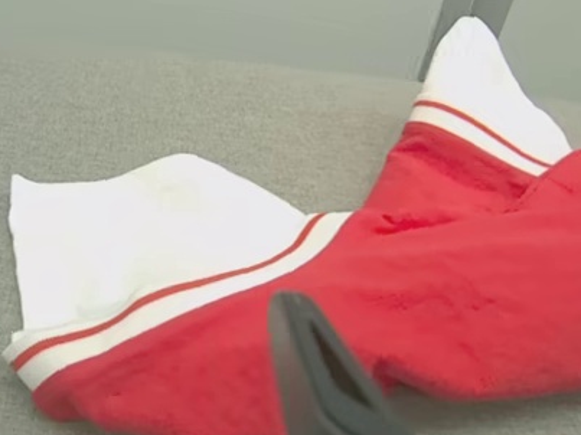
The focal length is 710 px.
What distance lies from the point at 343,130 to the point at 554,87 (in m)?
0.569

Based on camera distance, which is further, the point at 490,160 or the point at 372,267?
the point at 490,160

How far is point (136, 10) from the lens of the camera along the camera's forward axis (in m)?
0.789

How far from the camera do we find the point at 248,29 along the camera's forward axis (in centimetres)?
82.6

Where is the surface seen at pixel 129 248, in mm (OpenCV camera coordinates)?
(-64, 12, 278)

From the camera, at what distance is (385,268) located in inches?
10.06

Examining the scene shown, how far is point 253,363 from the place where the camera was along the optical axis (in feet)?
0.709

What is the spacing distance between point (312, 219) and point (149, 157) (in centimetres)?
9.8

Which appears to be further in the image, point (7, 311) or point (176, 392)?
point (7, 311)

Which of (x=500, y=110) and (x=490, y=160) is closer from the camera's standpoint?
(x=490, y=160)

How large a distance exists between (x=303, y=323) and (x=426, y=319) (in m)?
0.153

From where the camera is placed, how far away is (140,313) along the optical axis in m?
0.223

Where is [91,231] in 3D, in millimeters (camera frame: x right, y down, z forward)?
(-81, 5, 285)

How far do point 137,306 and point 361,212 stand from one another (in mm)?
109

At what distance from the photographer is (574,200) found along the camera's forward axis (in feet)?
1.075

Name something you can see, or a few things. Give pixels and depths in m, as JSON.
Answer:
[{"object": "garment", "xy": [554, 268], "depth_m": 0.264}]

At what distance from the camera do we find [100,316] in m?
0.231

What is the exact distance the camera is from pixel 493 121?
1.227 feet
